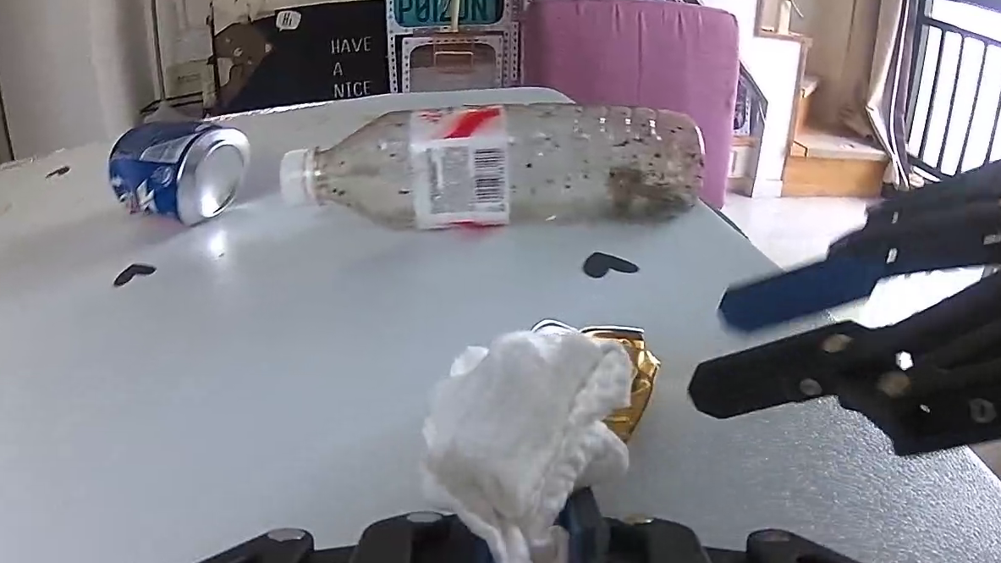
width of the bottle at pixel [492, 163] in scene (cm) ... 6
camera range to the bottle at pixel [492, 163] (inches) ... 12
